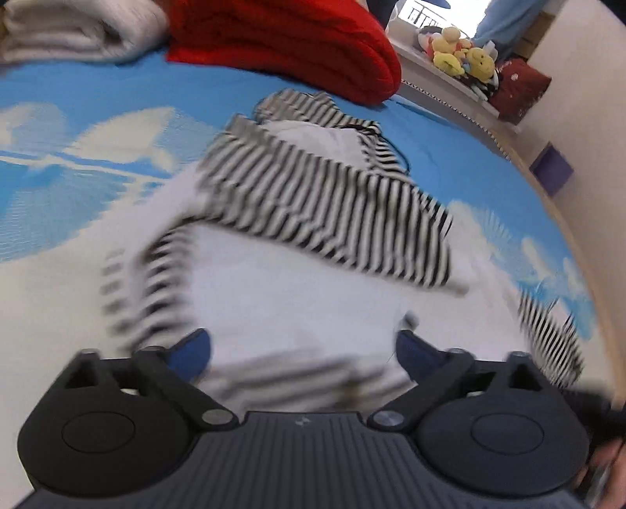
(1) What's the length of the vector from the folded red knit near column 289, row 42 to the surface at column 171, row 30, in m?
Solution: That's roughly 0.28 metres.
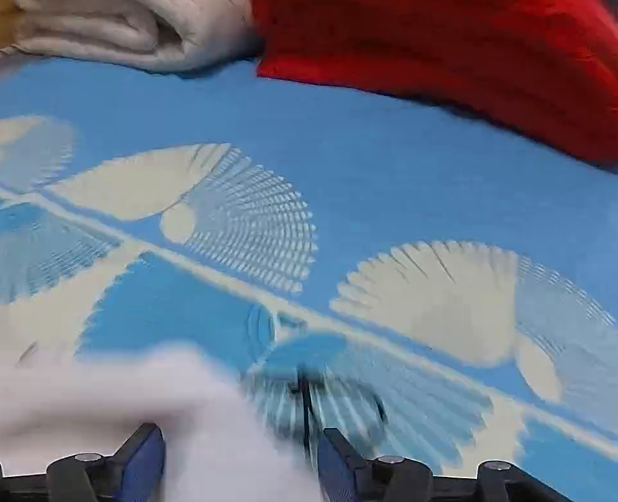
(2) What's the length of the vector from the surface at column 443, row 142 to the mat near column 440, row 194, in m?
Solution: That's roughly 0.13 metres.
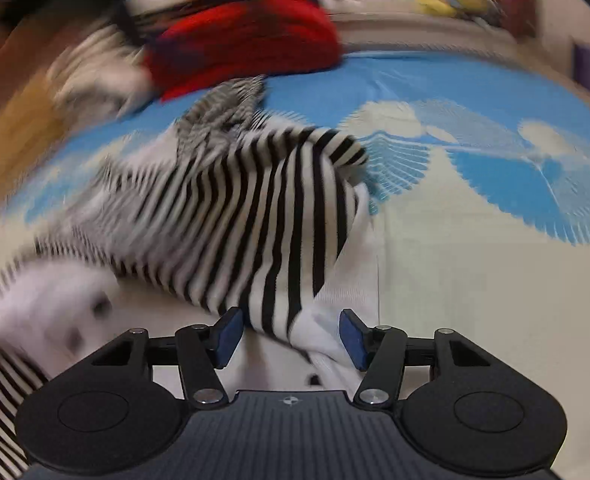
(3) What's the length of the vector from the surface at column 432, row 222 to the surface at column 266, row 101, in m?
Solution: That's roughly 0.44 metres.
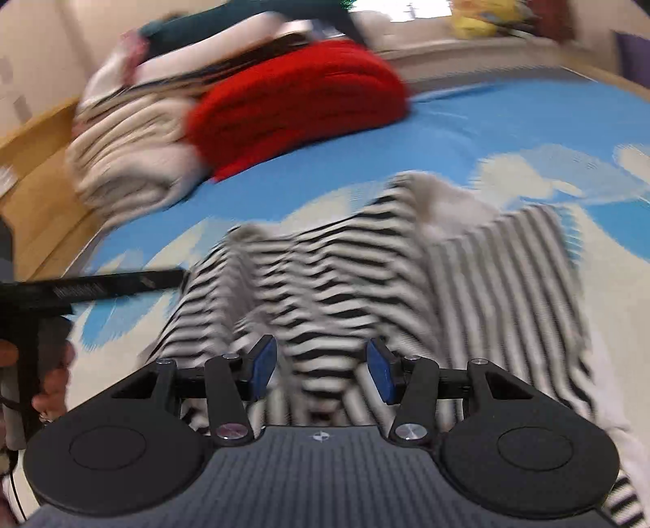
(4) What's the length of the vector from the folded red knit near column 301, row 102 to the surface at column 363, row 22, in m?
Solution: That's roughly 0.66 metres.
